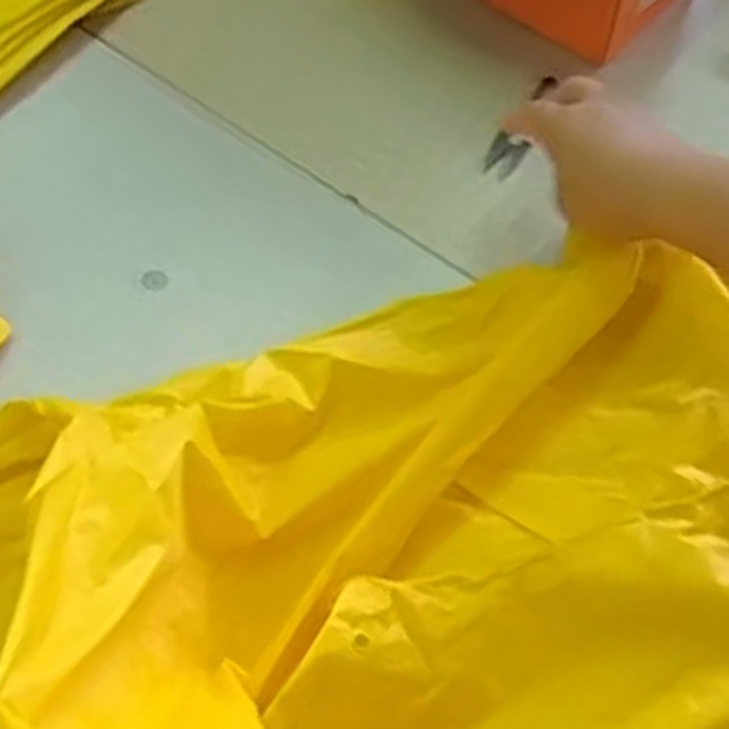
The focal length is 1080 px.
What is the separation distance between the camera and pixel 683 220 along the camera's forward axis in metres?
0.471

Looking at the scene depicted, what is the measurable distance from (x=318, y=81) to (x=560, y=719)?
1.429ft

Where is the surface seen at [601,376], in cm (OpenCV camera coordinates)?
(12.9, 0.6, 57.7)

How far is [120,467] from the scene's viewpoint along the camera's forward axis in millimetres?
456

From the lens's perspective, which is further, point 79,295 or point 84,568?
point 79,295

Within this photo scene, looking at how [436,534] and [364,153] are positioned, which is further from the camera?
[364,153]

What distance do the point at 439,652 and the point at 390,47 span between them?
43.2 centimetres

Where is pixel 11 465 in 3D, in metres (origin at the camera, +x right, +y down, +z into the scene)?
(-0.166, 0.048, 0.530)

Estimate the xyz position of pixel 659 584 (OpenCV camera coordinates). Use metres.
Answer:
(0.134, 0.099, 0.482)

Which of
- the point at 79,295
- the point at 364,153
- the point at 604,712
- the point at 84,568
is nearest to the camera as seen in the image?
the point at 84,568

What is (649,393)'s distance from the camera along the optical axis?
0.565m

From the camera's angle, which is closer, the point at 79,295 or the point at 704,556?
the point at 704,556

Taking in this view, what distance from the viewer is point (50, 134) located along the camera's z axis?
67.7cm

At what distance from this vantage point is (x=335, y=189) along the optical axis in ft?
2.169

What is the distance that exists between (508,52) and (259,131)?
0.188 meters

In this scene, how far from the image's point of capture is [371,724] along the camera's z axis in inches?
17.36

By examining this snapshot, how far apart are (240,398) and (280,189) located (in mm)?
190

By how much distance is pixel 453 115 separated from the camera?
69.5 centimetres

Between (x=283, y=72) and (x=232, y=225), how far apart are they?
0.135m

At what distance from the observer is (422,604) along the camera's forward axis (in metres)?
0.465

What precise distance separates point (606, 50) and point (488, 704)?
0.459m

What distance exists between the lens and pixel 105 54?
71.4 centimetres

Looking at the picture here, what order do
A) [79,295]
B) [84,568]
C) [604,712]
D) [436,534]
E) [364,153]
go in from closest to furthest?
[84,568] < [604,712] < [436,534] < [79,295] < [364,153]
